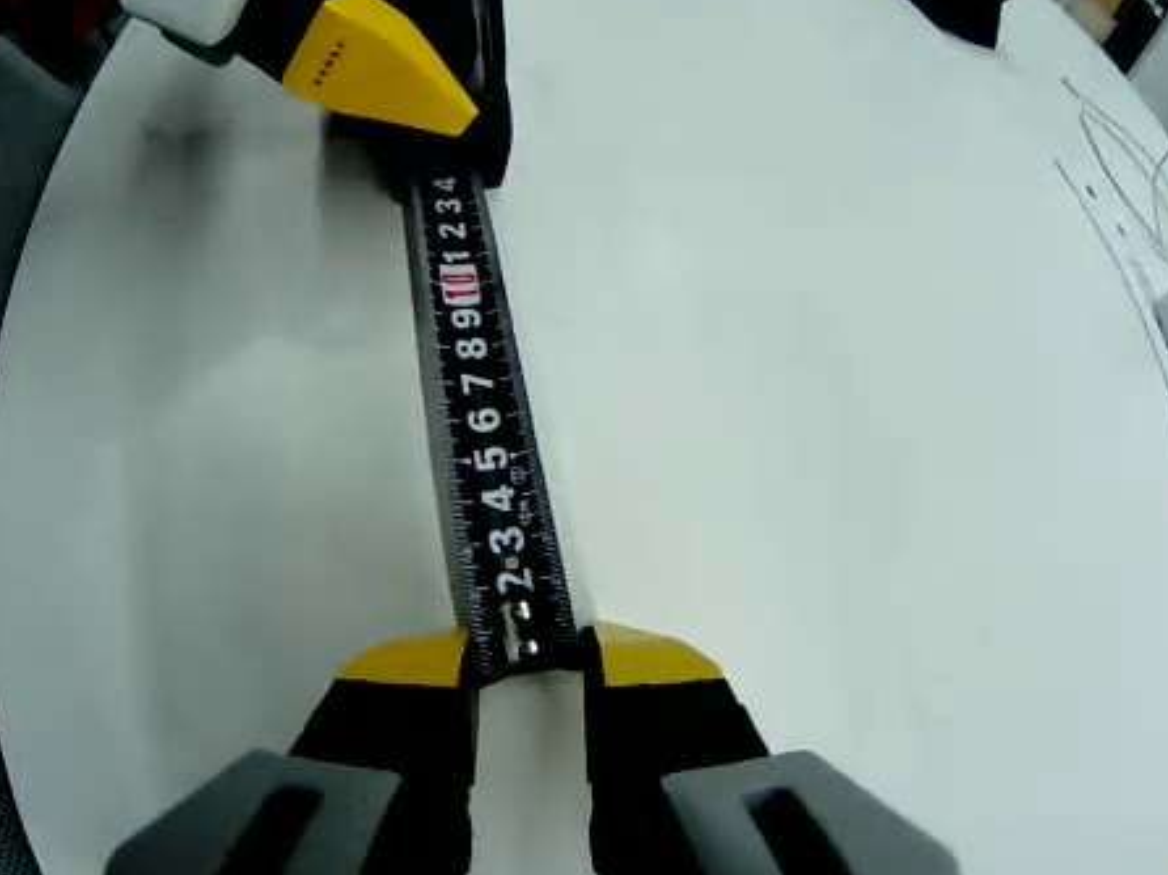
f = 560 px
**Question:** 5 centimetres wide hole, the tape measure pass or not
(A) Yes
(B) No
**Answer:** A

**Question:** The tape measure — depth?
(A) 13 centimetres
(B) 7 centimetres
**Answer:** A

